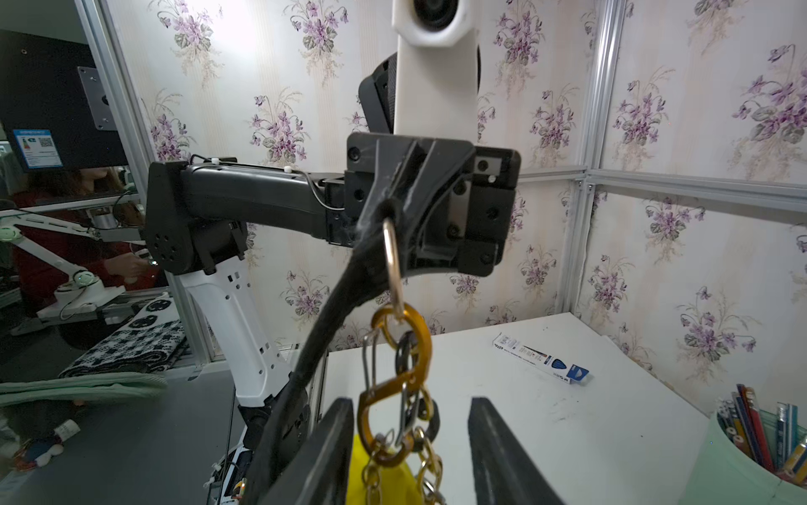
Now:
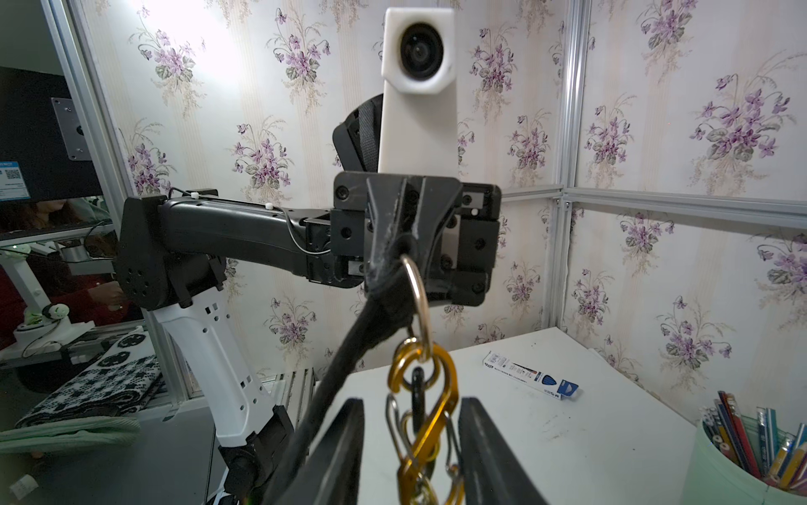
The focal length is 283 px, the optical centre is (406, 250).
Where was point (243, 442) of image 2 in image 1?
[262, 403]
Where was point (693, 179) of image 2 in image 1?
[731, 162]
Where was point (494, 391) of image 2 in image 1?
[502, 371]
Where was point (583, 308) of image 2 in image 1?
[599, 295]
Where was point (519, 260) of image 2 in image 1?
[536, 243]
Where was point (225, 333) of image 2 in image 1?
[245, 301]
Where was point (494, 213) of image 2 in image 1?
[512, 181]
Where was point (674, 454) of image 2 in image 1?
[684, 443]
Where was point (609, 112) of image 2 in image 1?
[643, 88]
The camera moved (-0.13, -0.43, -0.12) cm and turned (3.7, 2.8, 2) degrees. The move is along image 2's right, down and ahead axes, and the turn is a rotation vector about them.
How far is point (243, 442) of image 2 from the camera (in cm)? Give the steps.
In image 1: (262, 403)
Lens distortion: small, but non-square pixels can throw off triangulation
Estimated depth ≈ 37.0 cm
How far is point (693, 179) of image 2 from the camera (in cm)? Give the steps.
In image 1: (731, 162)
Lens distortion: small
Without the rotation = (731, 162) rotated by (-3.7, -2.8, -2) degrees = (693, 175)
Disparity in y = 175 − 179 = -4 px, too small to triangulate
Estimated depth ≈ 52.0 cm
